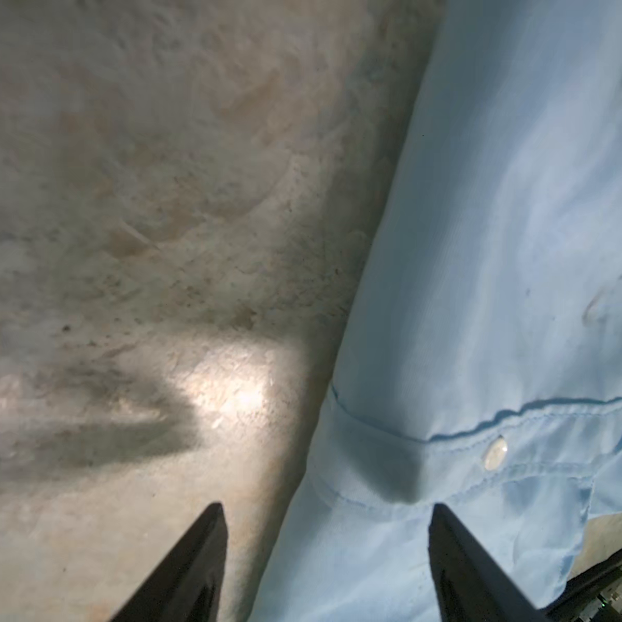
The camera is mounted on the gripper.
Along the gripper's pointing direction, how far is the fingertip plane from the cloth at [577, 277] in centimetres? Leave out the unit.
3.3
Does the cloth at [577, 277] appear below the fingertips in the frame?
no
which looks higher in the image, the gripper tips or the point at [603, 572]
the gripper tips
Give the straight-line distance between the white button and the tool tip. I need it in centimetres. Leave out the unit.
6.0
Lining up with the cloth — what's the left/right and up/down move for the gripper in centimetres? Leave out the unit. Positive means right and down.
7.4, -5.2
